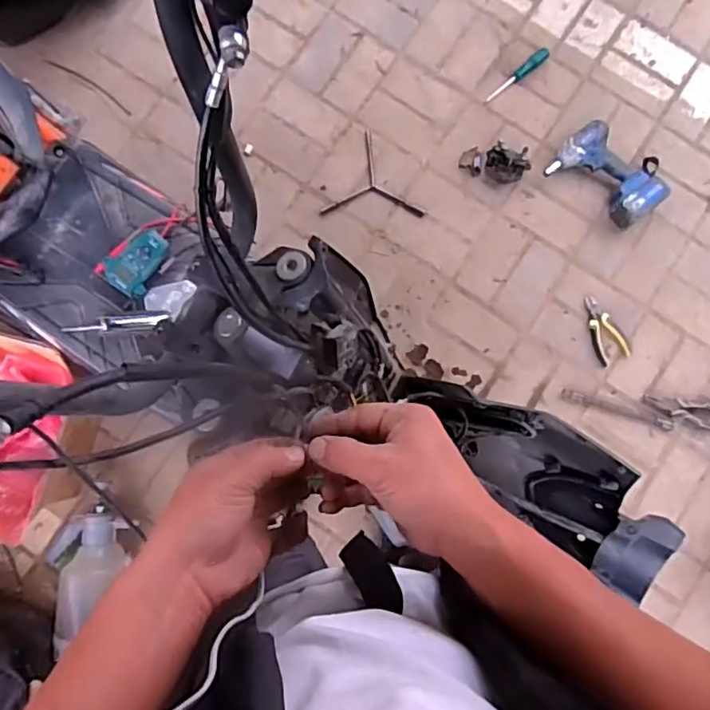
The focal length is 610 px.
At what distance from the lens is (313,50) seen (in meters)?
1.479

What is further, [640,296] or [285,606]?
[640,296]

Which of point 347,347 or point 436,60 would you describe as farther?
point 436,60

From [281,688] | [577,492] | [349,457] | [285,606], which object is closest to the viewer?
[281,688]

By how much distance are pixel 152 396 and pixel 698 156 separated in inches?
59.70

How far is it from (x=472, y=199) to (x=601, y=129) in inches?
12.87

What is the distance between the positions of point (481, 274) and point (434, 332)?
6.87 inches

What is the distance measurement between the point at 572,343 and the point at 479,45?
755 mm

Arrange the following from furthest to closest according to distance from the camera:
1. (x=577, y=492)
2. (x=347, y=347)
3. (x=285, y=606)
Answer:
(x=577, y=492) > (x=347, y=347) > (x=285, y=606)

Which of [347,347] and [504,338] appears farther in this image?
[504,338]

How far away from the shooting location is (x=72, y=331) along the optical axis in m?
1.046

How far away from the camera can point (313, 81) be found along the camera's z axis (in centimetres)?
146.7

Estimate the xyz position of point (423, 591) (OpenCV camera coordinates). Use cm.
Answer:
(5.2, 18.0, 46.6)

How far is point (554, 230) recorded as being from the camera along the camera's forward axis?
1.447 m

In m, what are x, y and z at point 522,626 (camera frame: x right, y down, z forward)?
(0.096, 0.156, 0.352)

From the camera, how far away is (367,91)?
1.465 m

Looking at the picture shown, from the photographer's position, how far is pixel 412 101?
1.465 m

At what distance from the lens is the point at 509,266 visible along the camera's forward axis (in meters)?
1.443

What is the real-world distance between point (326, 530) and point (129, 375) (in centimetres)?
96.8

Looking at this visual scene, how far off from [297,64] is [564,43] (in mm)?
654

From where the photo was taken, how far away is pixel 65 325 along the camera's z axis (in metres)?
1.050

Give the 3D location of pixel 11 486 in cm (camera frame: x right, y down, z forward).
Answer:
(-64.2, 24.5, 114.6)

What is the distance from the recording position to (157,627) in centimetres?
35.5
